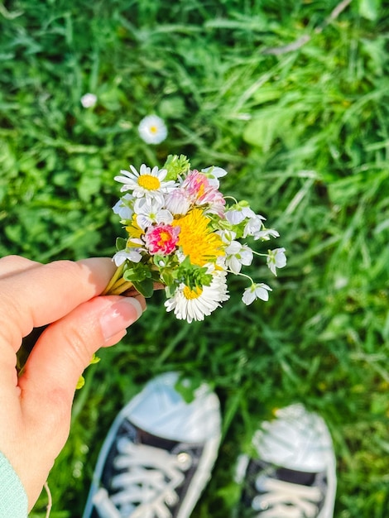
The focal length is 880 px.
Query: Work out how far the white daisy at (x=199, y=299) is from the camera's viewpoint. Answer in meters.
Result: About 0.297 m
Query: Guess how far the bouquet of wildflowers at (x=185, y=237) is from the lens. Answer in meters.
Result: About 0.283 m
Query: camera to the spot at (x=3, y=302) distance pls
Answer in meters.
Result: About 0.302 m
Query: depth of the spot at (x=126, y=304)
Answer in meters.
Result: About 0.321 m
